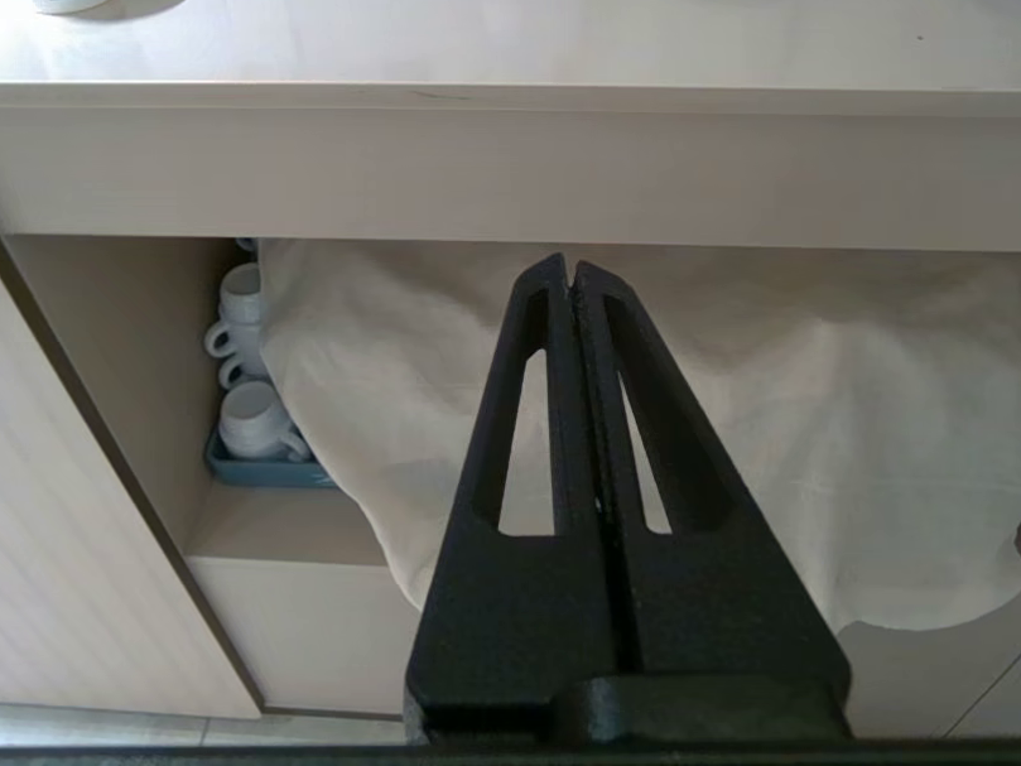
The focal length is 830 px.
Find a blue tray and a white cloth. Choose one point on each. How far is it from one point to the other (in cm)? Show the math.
Blue tray: pixel (260, 473), depth ≈ 83.6 cm
White cloth: pixel (860, 353), depth ≈ 69.2 cm
Gap across the image ≈ 56.2 cm
Depth gap = 83.6 - 69.2 = 14.4 cm
Distance = sqrt(gap across the image^2 + depth gap^2) = sqrt(56.2^2 + 14.4^2) = 58.0 cm
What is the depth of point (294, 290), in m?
0.796
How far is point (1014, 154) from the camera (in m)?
0.435
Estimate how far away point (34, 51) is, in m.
0.476
